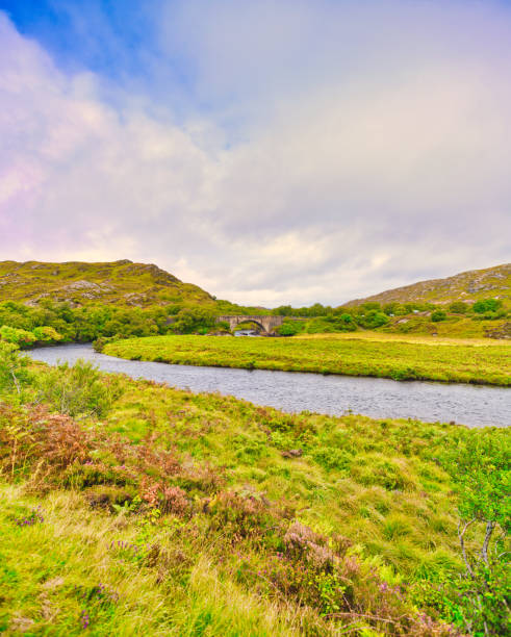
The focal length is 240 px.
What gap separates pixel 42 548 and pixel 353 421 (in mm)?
18103

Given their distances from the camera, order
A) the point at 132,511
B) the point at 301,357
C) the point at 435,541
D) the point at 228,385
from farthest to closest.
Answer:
1. the point at 301,357
2. the point at 228,385
3. the point at 435,541
4. the point at 132,511

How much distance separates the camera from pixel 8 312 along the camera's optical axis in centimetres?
6950

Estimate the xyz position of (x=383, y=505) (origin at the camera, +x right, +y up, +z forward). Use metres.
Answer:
(4.19, -6.12, 8.00)

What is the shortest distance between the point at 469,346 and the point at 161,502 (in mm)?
70569

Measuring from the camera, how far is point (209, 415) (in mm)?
15555

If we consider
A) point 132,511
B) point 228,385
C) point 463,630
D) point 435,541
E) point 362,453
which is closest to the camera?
point 463,630

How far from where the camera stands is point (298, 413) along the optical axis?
20.4 m

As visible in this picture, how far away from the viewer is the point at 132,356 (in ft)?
159

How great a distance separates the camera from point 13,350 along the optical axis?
13727 millimetres

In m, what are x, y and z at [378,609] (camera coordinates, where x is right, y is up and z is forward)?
(1.65, -3.91, 3.28)

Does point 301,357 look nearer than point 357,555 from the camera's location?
No

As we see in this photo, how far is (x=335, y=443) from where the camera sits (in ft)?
44.1

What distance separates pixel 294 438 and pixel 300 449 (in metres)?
1.28

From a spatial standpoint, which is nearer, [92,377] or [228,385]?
[92,377]

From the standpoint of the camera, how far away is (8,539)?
3020 millimetres

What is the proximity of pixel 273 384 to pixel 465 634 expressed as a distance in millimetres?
28537

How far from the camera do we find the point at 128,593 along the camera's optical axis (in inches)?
104

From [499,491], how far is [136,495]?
6.73m

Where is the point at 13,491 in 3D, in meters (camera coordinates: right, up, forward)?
(-4.08, -2.91, 4.11)

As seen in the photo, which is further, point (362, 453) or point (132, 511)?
point (362, 453)

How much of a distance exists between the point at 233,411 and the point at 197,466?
383 inches

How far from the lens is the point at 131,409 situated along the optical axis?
555 inches
